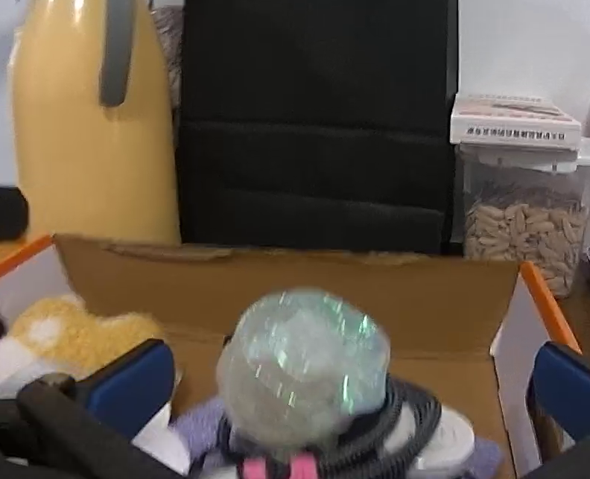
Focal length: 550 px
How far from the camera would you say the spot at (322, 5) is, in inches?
17.2 in.

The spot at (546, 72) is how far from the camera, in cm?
48.3 cm.

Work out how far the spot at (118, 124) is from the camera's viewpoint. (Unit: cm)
39.2 cm.

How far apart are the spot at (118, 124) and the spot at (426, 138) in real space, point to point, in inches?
9.5 in.

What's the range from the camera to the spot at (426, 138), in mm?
431 mm.

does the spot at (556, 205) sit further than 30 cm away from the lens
Yep.

